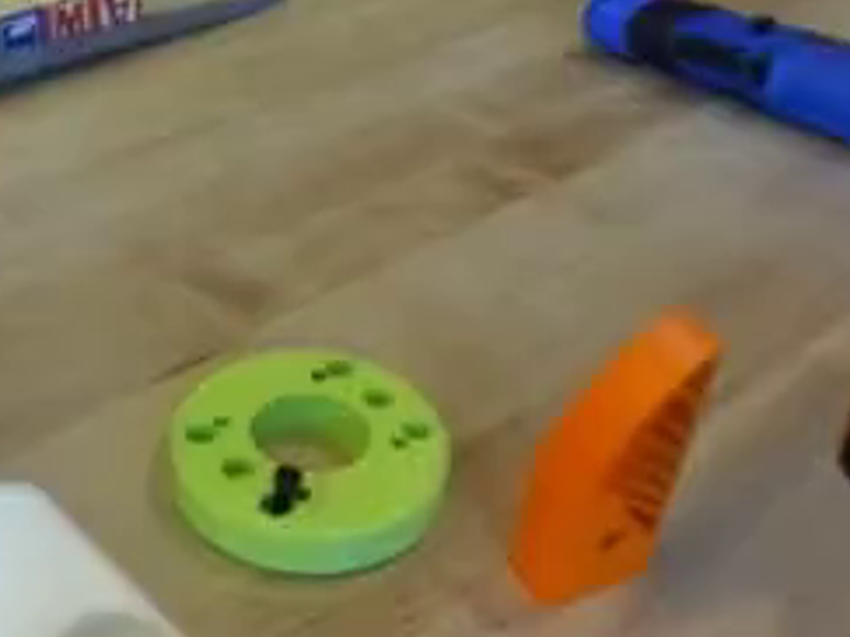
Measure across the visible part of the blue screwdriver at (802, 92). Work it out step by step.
Real size ≈ 4.1 cm
Opposite edges: (794, 122), (817, 38)
Size in the image = sqrt((817 - 794)^2 + (122 - 38)^2) = 87 px
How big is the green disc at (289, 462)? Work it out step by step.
Real size ≈ 8.6 cm
Opposite edges: (169, 462), (449, 462)
Size in the image = 449 - 169 = 280 px
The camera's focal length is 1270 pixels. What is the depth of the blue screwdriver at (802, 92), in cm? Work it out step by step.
Distance = focal length * real size / size in the image = 1270 * 4.1 / 87 = 59.9 cm
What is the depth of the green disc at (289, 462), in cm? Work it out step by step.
Distance = focal length * real size / size in the image = 1270 * 8.6 / 280 = 39.0 cm
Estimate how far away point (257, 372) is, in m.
0.423
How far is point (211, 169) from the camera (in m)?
0.569
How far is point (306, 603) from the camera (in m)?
0.370
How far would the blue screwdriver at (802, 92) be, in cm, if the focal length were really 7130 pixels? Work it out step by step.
Distance = focal length * real size / size in the image = 7130 * 4.1 / 87 = 336.0 cm
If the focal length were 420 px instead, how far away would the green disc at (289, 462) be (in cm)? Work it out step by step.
Distance = focal length * real size / size in the image = 420 * 8.6 / 280 = 12.9 cm
